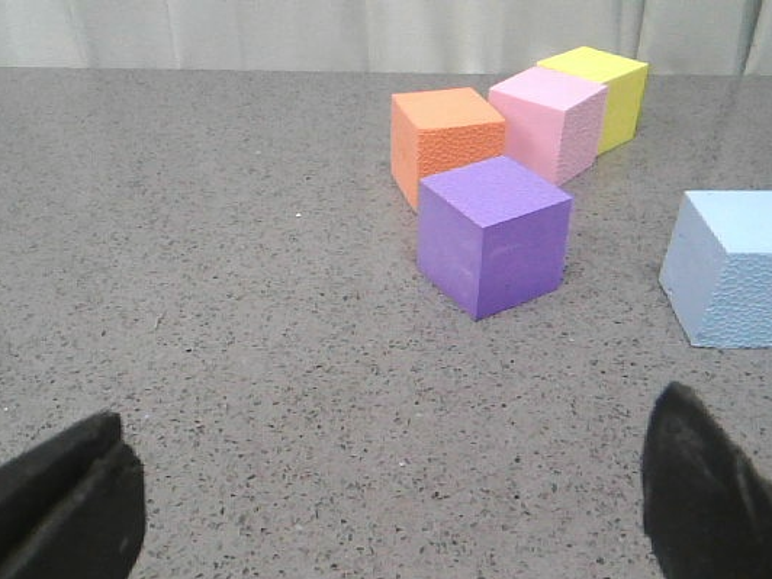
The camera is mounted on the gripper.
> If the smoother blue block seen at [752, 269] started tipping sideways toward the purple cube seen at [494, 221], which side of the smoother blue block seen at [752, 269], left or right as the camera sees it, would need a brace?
left
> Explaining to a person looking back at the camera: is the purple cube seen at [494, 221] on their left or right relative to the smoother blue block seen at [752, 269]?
right
